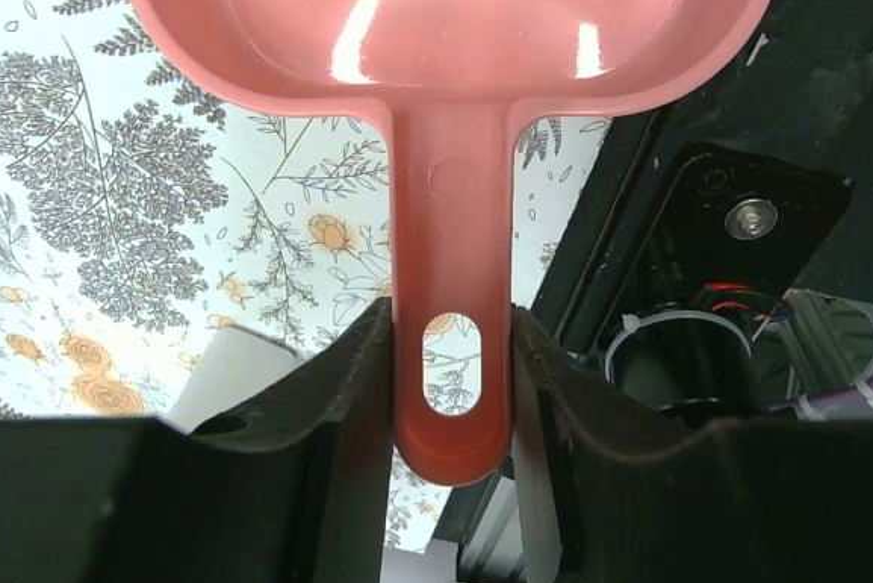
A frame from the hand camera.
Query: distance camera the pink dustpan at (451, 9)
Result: 148 mm.
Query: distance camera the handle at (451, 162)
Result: 122 mm.
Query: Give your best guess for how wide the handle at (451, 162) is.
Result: 25 mm.
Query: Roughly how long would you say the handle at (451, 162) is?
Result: 80 mm.
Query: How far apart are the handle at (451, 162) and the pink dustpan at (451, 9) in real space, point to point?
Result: 49 mm.
